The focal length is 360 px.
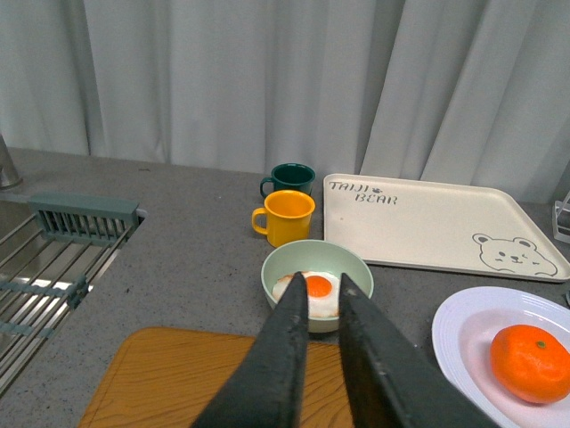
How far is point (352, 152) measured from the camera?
71.2 centimetres

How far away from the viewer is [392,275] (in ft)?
1.71

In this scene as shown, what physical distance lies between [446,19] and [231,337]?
0.59 m

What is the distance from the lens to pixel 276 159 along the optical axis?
75.5 centimetres

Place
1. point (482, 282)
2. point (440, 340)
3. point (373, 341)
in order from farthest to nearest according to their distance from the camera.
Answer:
point (482, 282)
point (440, 340)
point (373, 341)

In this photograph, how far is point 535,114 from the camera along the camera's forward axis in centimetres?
63.6

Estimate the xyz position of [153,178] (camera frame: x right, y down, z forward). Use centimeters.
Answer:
(-27.0, -8.4, 73.3)

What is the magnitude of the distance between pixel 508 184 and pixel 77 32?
0.90m

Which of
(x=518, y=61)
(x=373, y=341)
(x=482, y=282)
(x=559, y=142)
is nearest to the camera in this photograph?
(x=373, y=341)

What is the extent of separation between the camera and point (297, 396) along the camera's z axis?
0.236 ft

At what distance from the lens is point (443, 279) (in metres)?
0.52

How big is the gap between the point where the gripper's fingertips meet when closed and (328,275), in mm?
390

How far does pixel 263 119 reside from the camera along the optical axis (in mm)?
701

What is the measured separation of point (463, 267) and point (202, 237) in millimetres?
406

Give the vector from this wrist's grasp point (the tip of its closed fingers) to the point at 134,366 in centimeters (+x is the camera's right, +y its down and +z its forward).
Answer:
(-16.5, 13.1, 26.5)

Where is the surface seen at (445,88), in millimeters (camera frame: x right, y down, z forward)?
(294, -238, 642)

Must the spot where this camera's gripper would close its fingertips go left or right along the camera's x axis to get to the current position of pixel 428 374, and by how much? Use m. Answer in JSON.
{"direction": "right", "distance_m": 0.018}

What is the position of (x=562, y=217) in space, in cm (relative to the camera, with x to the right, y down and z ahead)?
(52.3, -0.4, 66.2)

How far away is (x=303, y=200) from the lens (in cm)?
56.2

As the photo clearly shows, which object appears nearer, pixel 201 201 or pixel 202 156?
pixel 201 201

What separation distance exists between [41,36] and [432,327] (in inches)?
32.19

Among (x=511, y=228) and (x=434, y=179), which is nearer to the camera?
(x=511, y=228)

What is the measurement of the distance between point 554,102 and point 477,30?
197 mm

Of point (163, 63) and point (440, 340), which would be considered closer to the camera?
point (440, 340)

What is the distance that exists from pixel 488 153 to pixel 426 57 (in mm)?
239

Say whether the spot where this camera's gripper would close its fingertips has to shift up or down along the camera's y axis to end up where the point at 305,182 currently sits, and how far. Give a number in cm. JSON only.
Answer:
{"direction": "up", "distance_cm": 8.8}

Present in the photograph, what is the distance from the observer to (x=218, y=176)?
0.76 meters
